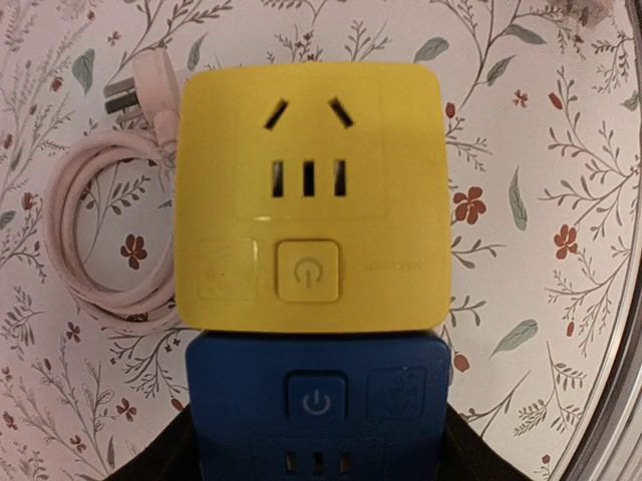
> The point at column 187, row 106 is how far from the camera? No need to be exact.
7 cm
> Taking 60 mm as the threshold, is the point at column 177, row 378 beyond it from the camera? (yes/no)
yes
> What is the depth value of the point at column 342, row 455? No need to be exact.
7 cm
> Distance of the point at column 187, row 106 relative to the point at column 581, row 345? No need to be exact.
22 cm
